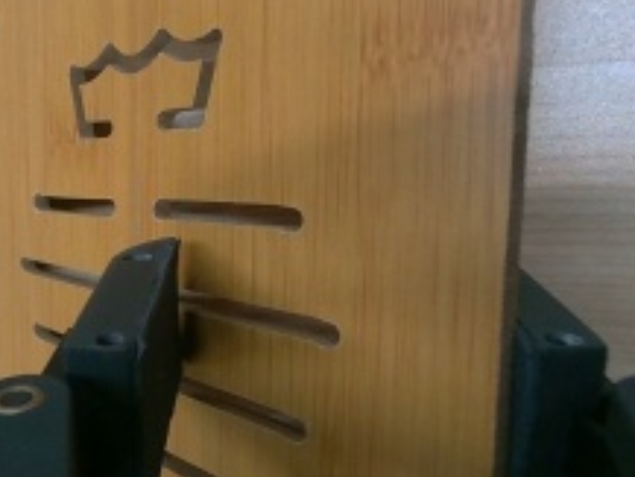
- Please compute the straight-line distance between the point at [314, 279] and the point at [144, 352]. Give it in m. Answer in a sentence.
- My estimate is 0.023 m.
- Where along the depth axis is the point at [314, 279], counting from the camera (m)? Tell me briefly.
- Depth: 0.082 m.
- Distance from the point at [89, 393] to the point at [179, 337] (m)? Answer in a sentence.
- It's about 0.027 m.
